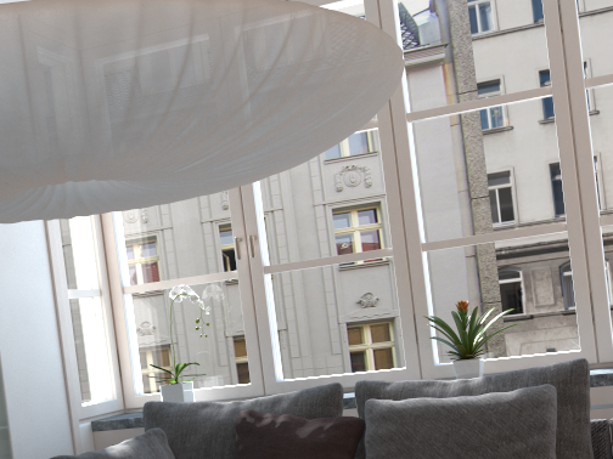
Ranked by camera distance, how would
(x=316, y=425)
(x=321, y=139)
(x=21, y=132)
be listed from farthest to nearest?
(x=316, y=425) → (x=321, y=139) → (x=21, y=132)

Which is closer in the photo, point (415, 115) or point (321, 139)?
point (321, 139)

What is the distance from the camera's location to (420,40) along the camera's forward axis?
61149mm

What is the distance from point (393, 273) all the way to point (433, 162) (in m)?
6.49

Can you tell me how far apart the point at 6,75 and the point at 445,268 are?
5913 centimetres

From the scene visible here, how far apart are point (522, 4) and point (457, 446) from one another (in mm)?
58667

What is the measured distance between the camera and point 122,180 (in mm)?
2202

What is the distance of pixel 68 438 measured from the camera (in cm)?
433

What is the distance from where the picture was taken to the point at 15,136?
1.81 m

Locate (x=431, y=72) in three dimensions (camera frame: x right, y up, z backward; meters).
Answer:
(6.69, 8.42, -60.93)

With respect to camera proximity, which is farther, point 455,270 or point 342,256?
point 455,270

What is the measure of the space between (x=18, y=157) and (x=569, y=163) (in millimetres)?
2863

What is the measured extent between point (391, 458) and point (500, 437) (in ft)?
1.21

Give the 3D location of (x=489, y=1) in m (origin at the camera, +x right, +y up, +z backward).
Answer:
(9.66, 11.99, -60.64)

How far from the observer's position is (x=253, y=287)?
184 inches

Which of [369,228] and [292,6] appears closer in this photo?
[292,6]

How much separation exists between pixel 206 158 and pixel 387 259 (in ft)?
196

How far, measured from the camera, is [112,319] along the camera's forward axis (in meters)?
4.86

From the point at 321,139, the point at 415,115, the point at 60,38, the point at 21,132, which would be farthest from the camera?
the point at 415,115

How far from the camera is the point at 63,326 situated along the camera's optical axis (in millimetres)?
4423

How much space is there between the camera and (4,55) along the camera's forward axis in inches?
64.9

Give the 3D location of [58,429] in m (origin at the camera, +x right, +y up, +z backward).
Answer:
(-1.01, -0.81, -4.27)

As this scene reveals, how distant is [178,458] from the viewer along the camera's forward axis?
3977 mm
